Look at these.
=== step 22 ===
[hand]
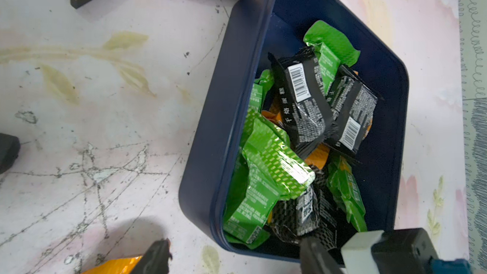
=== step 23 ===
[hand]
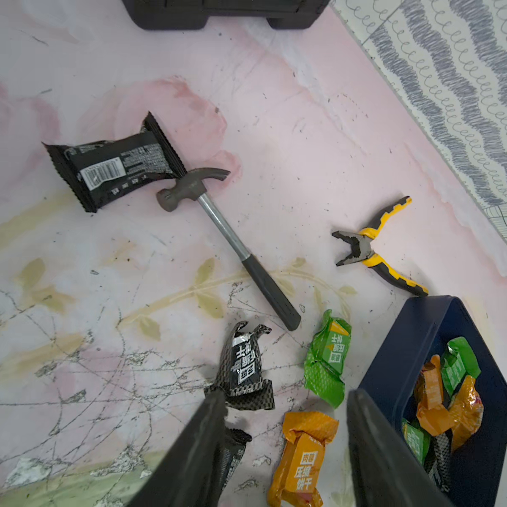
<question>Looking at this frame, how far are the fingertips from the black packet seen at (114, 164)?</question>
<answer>0.192 m.</answer>
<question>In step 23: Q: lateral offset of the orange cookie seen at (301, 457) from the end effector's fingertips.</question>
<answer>Right 0.013 m.</answer>
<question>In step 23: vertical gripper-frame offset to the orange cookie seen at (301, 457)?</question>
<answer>Down 0.173 m.</answer>
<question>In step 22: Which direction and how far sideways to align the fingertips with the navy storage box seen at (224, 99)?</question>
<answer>Left 0.007 m.</answer>
